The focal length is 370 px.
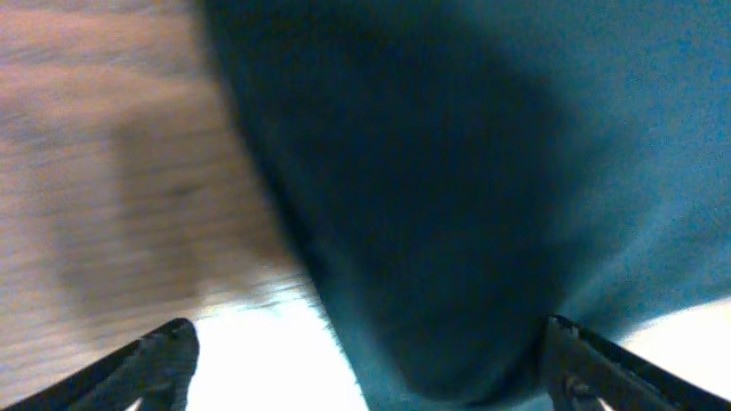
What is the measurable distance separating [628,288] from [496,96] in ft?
0.282

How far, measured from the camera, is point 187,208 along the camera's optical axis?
10.6 centimetres

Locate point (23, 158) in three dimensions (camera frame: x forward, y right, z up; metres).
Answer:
(0.097, -0.092, 0.013)

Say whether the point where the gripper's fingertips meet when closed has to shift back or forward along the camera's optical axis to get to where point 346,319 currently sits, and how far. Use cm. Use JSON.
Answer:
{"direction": "forward", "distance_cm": 2.5}

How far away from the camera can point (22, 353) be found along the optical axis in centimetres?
10.4

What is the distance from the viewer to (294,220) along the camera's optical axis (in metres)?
0.113

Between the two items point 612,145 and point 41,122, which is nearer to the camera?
point 41,122

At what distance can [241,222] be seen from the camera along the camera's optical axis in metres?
0.110

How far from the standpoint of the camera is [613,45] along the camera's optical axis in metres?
0.119

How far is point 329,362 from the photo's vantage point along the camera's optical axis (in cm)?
12.1

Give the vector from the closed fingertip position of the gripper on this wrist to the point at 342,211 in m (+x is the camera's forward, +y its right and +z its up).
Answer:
(0.019, -0.007, 0.032)

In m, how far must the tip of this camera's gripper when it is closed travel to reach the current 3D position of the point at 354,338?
0.028

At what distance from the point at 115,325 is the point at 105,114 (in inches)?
2.37

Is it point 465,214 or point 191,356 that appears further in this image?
point 465,214

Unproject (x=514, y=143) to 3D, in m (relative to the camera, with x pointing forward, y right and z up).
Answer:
(0.121, 0.048, 0.021)

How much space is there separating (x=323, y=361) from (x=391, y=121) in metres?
0.080

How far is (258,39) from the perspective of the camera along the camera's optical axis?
0.343 feet

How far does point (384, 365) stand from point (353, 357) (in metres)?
0.011

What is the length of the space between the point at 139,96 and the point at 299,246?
61 millimetres

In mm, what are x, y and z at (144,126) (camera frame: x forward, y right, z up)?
(102, -62, 22)

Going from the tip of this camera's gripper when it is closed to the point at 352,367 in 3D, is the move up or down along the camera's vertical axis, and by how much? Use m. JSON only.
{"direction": "down", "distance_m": 0.020}

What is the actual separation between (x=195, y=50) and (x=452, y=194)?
0.284ft

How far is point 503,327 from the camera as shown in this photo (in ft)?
0.416

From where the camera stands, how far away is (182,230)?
0.107 meters
